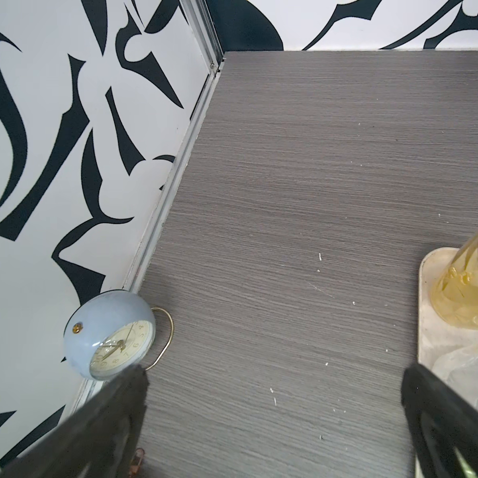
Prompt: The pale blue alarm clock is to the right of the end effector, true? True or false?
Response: false

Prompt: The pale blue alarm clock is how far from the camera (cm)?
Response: 27.0 centimeters

